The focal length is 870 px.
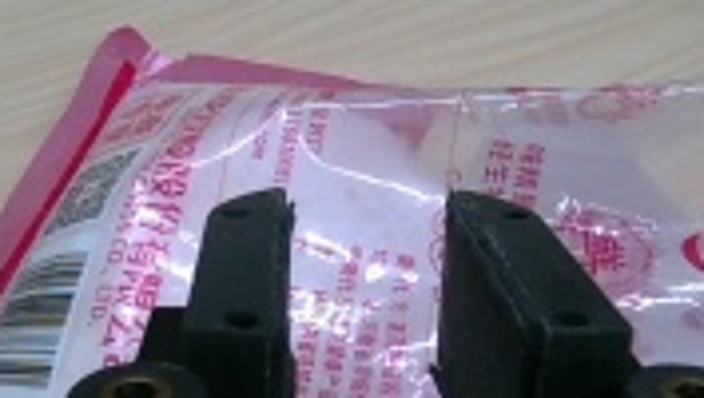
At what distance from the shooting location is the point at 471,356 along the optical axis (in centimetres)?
9.4

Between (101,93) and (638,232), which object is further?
(101,93)

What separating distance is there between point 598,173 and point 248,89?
0.08 metres

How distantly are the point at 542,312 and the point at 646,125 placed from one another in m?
0.10

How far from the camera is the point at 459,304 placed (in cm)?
10.0

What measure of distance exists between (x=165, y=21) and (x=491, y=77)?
0.350 ft

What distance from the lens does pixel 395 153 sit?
170 millimetres

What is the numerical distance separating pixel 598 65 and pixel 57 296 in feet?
0.65

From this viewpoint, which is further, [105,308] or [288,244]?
[105,308]

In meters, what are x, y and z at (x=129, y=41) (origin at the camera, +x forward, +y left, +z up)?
(0.246, 0.063, 0.044)

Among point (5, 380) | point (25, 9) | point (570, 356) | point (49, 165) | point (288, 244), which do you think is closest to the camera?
point (570, 356)

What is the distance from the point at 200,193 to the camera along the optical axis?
170mm

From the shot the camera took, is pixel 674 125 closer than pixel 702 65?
Yes

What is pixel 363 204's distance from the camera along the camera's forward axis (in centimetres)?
16.8

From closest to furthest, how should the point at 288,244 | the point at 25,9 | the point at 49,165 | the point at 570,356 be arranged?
the point at 570,356, the point at 288,244, the point at 49,165, the point at 25,9

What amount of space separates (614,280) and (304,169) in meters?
0.06

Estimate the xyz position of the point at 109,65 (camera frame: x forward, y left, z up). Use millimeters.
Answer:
(238, 67, 36)

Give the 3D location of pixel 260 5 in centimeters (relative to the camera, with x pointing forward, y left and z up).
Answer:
(29.4, 3.1, 6.4)

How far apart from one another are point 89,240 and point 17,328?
22mm

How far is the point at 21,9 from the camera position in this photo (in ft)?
0.92

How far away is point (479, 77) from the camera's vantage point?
0.28 metres

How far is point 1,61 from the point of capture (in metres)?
0.26

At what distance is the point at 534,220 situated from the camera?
0.336 feet
